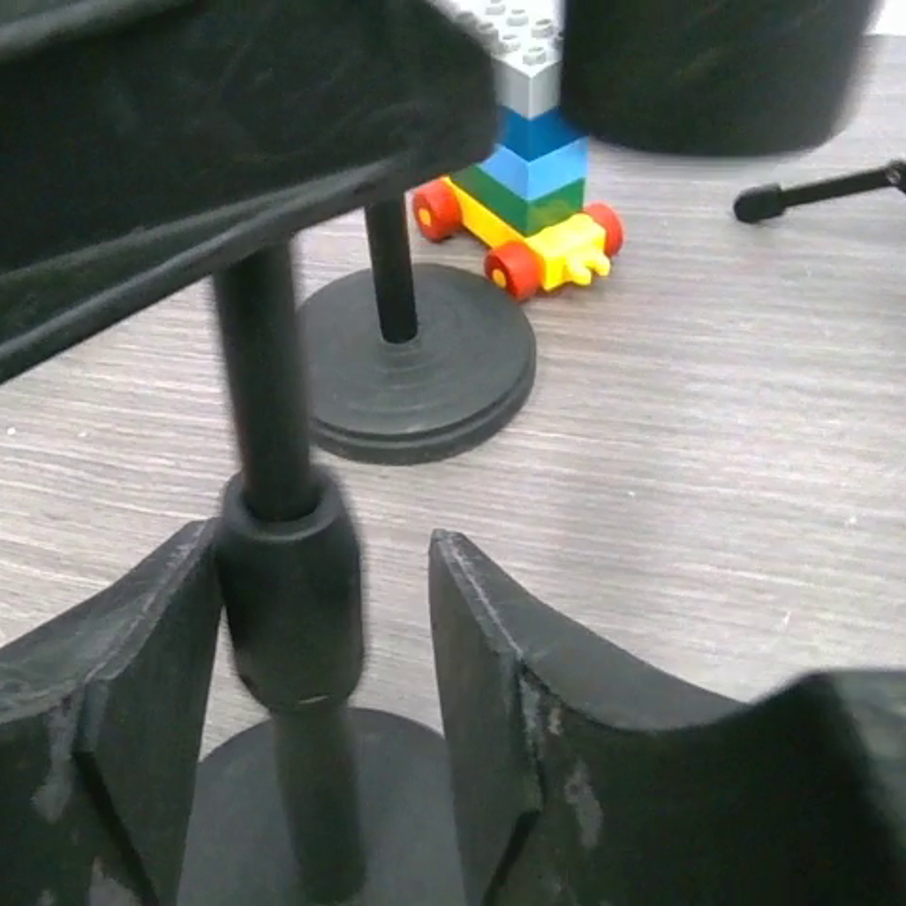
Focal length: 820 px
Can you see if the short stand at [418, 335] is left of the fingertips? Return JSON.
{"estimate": false}

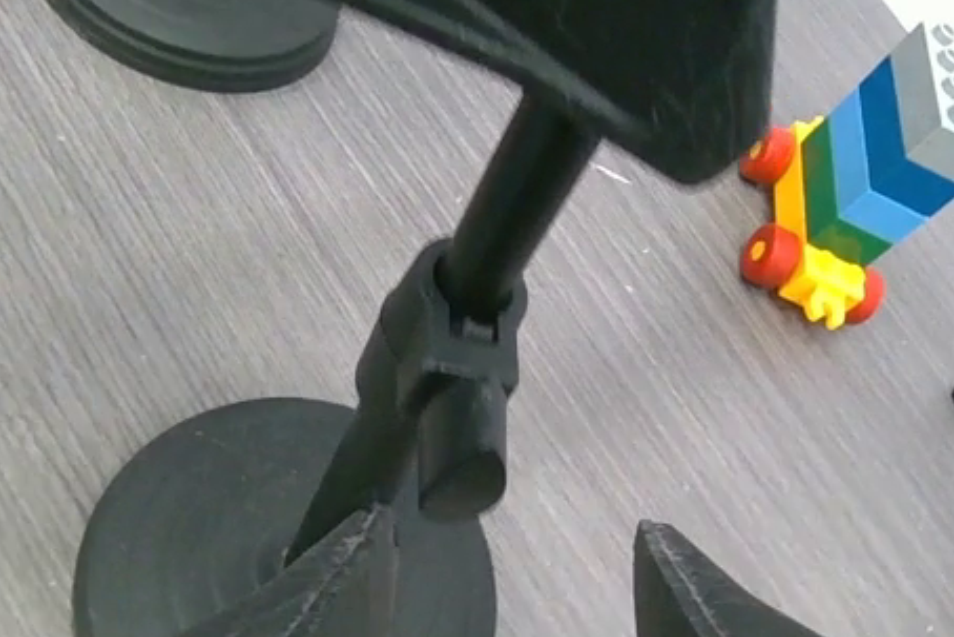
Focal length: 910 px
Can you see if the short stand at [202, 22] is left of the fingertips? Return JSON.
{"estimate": true}

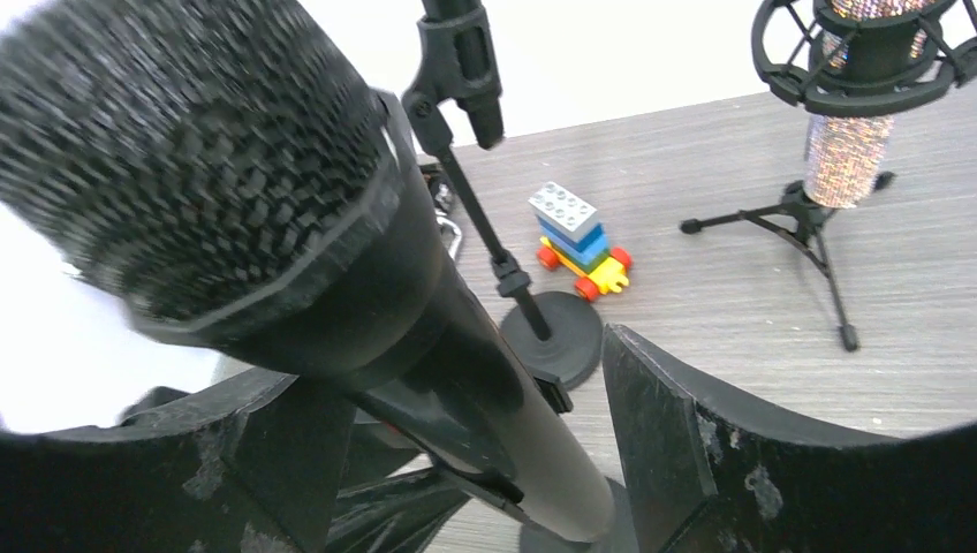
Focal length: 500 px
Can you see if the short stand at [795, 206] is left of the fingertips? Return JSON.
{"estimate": false}

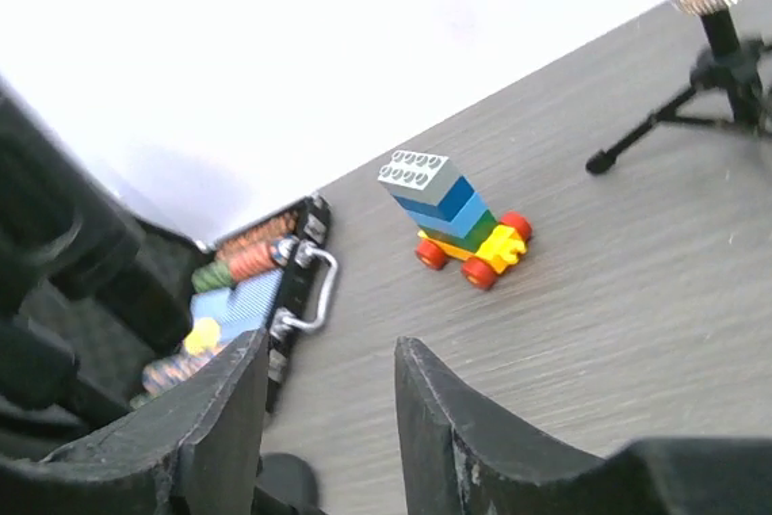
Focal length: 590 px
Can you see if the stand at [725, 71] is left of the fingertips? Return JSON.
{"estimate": false}

